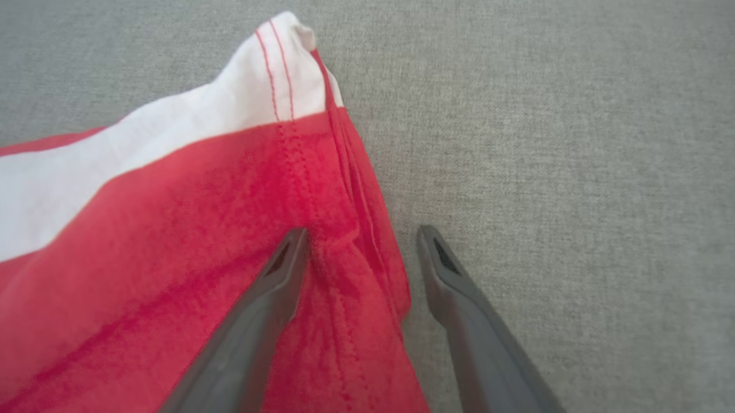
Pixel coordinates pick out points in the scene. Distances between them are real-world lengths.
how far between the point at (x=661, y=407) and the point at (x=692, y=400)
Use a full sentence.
A string stretched from the point at (x=661, y=407) to the point at (x=692, y=400) would measure 0.4 inches.
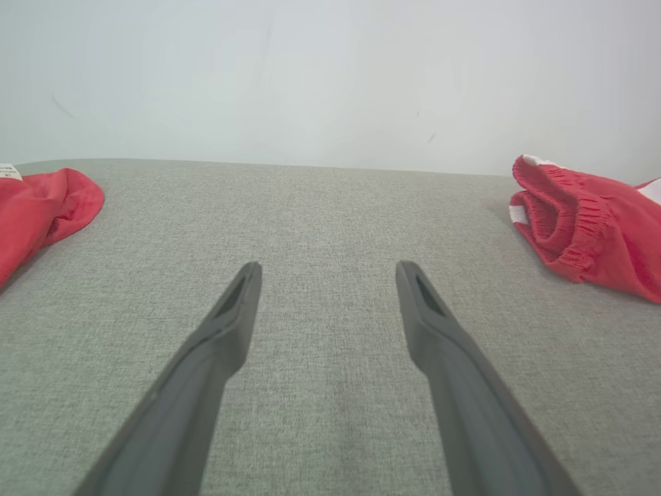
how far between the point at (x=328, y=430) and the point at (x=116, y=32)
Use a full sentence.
A string stretched from the point at (x=328, y=430) to the point at (x=116, y=32) would measure 23.2 inches.
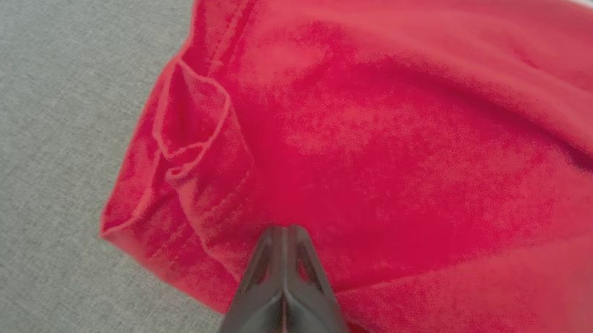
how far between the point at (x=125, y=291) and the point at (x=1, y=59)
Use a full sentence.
A string stretched from the point at (x=125, y=291) to the point at (x=1, y=59) would measure 6.4 inches.
